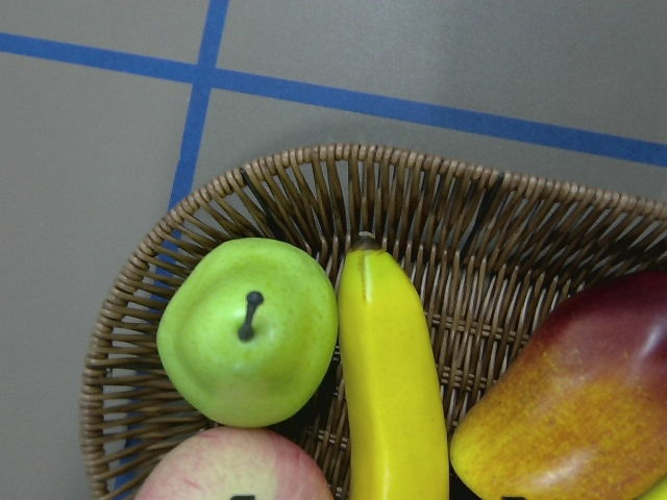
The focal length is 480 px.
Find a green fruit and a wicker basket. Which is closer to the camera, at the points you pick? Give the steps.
Green fruit: at (248, 328), depth ≈ 16.7 cm
Wicker basket: at (494, 245), depth ≈ 20.8 cm
Compare the depths: 16.7 < 20.8
Closer to the camera: green fruit
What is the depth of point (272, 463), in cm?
17.7
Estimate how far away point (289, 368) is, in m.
0.175
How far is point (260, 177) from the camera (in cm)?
20.1
